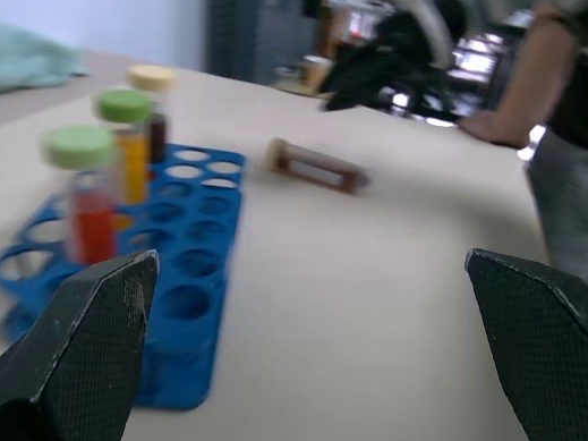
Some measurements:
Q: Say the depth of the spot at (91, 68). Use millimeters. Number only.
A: 754
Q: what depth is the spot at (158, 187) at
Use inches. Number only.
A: 13.4
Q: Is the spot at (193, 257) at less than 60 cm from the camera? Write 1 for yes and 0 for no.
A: 1
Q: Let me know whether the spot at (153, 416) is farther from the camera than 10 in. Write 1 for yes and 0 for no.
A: 0
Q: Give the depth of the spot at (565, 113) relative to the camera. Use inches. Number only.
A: 30.9
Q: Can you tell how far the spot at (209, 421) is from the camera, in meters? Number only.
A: 0.221
